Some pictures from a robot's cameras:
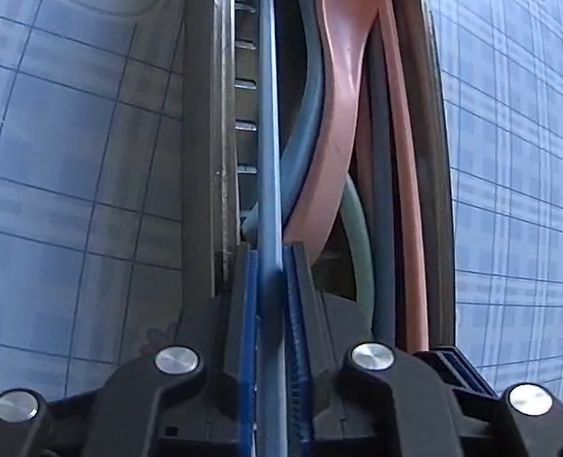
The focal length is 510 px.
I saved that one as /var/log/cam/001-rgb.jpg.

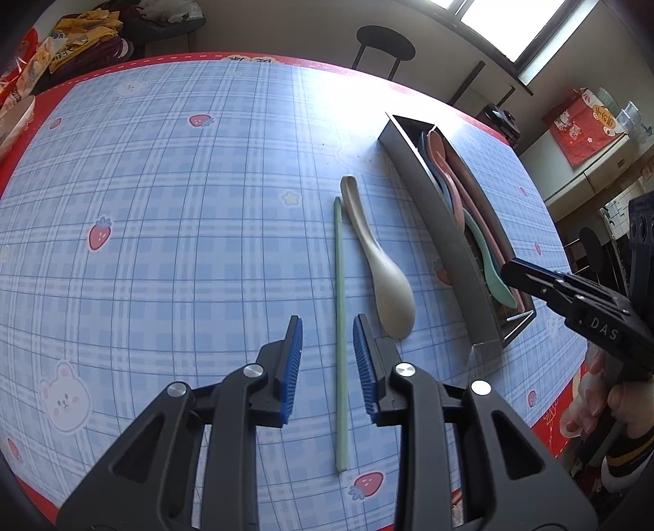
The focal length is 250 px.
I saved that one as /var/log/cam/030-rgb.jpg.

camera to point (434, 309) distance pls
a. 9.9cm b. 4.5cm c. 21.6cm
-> c
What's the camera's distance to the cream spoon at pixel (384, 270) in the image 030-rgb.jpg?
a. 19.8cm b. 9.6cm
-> a
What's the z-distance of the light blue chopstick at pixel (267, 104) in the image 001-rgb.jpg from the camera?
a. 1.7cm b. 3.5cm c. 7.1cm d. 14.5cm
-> d
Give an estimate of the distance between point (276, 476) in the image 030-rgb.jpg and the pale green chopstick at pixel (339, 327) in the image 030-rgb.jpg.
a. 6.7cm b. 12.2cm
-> b
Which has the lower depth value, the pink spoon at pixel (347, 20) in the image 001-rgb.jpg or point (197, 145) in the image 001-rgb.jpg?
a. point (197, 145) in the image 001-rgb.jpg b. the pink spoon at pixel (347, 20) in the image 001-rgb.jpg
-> a
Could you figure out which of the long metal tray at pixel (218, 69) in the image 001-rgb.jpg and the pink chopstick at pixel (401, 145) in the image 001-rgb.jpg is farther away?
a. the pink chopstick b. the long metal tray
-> a
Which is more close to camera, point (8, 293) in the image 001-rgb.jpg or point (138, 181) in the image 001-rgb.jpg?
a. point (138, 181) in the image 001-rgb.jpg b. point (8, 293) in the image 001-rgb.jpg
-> b
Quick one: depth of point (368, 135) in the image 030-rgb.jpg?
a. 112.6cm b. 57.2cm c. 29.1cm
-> c
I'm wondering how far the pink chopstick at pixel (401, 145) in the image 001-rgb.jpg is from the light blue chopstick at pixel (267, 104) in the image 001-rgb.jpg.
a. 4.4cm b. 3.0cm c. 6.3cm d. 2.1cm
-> c
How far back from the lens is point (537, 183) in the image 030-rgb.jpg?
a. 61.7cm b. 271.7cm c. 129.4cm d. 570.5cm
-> c
